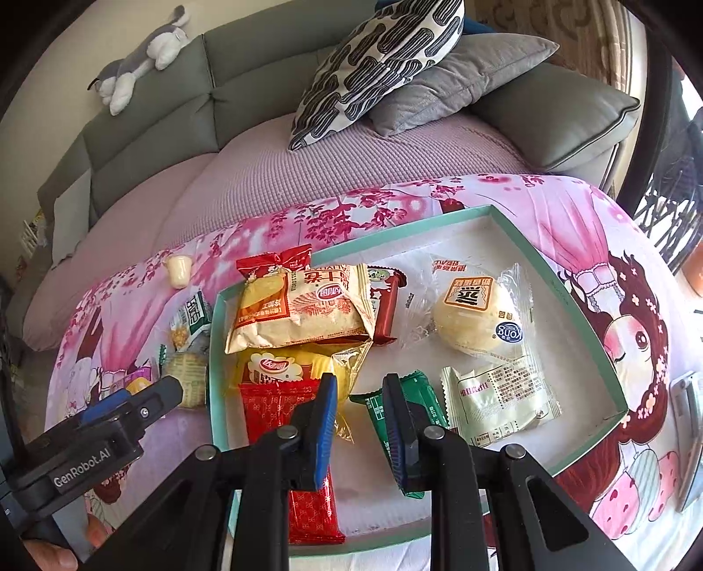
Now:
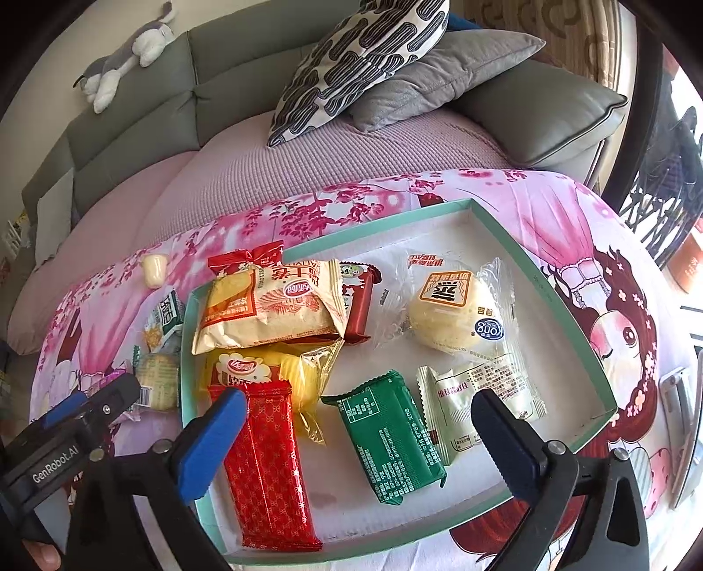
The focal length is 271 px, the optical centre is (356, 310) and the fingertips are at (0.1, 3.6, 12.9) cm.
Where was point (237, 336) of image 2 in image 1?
[270, 336]
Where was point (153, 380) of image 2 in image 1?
[181, 378]
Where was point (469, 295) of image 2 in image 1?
[490, 299]
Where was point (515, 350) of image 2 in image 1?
[533, 352]
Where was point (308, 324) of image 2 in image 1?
[339, 326]
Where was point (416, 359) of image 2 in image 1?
[440, 360]
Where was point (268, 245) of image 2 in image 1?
[296, 249]
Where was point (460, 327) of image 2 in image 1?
[482, 329]
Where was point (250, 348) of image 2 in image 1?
[282, 348]
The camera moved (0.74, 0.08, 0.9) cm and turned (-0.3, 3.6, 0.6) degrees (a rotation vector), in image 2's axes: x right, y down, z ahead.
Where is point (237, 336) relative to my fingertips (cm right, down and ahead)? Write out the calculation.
Same point in image 1: (270, 336)
Lens distortion: too large to triangulate
Depth by eye ≈ 15.3 cm
Right of the camera ≈ -7.2 cm
Down from the camera ≈ 1.6 cm
Offset = (right, down, depth) - fingertips = (-7.2, 1.6, 15.3) - (0.1, 3.6, 12.9) = (-7.3, -2.0, 2.4) cm
Is that point where the fingertips would close? no
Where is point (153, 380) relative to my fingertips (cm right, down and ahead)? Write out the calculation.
Same point in image 1: (181, 378)
Lens distortion: too large to triangulate
Depth by eye ≈ 17.4 cm
Right of the camera ≈ -17.0 cm
Down from the camera ≈ 5.8 cm
Offset = (right, down, depth) - fingertips = (-17.0, 5.8, 17.4) - (0.1, 3.6, 12.9) = (-17.1, 2.2, 4.5) cm
Is that point where the fingertips would close? no
